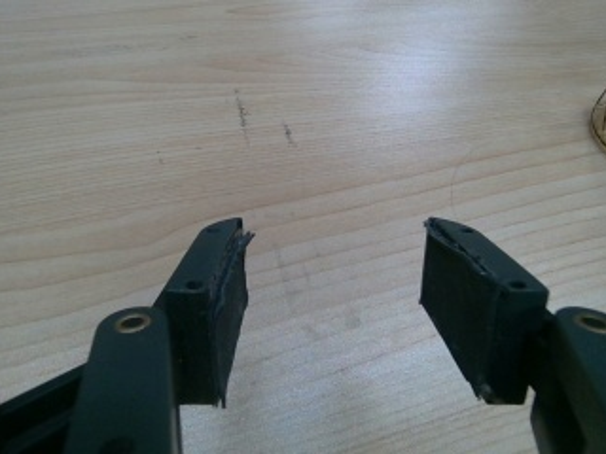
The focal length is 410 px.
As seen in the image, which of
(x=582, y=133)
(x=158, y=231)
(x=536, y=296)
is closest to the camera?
(x=536, y=296)

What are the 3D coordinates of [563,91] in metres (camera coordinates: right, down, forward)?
(0.154, -0.080, 0.246)

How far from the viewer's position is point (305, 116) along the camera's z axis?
0.217 m

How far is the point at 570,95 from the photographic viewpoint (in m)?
0.245

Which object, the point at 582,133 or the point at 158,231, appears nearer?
the point at 158,231

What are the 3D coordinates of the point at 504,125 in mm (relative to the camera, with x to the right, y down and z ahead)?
(109, -55, 225)

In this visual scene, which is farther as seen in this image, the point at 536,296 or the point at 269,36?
the point at 269,36

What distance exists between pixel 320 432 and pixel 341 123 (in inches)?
5.76

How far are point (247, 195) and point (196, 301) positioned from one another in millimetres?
116

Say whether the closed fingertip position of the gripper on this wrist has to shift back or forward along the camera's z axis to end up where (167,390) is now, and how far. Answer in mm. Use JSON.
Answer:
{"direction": "back", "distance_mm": 59}

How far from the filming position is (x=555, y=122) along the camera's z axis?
9.04 inches

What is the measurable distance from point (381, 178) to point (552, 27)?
0.199m

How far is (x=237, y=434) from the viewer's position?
0.131 metres

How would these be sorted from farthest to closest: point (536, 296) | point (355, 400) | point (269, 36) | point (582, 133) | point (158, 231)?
point (269, 36)
point (582, 133)
point (158, 231)
point (355, 400)
point (536, 296)

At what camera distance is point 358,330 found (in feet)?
0.504

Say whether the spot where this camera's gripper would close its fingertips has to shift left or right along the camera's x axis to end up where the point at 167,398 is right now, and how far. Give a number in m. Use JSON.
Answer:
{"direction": "left", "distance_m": 0.024}

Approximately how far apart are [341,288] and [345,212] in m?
0.037

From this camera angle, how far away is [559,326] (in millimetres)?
68

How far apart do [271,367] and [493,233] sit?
11.3 cm

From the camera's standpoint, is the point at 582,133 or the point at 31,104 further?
the point at 582,133

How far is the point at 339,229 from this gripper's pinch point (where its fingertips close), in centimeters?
6.5

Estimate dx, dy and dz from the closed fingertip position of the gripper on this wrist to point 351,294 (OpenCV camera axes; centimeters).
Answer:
(1.2, 1.9, 4.8)

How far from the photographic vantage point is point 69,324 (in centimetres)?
14.6

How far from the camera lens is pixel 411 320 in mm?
157

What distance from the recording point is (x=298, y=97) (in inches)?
8.83

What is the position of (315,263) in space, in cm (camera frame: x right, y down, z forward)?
(0.5, 1.5, 16.8)

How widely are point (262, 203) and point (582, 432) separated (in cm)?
14.3
